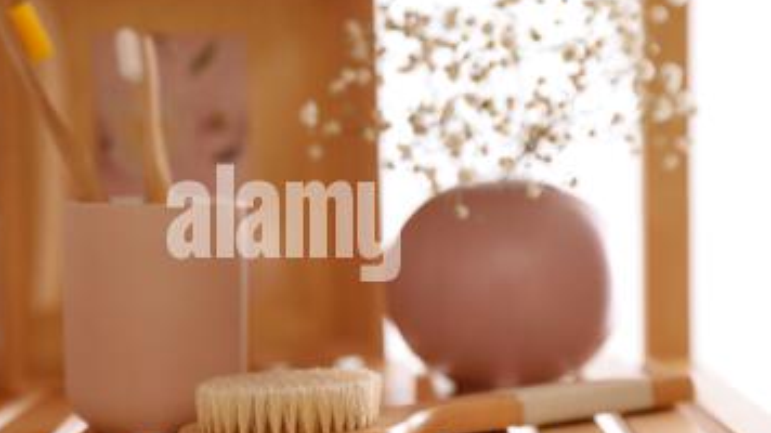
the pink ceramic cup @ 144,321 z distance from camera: 0.898m
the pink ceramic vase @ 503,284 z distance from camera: 0.957m
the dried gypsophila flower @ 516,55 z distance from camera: 0.972m
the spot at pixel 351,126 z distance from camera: 1.094m
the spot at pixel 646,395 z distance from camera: 0.950m
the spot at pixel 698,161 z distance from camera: 1.122m
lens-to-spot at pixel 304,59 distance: 1.091m
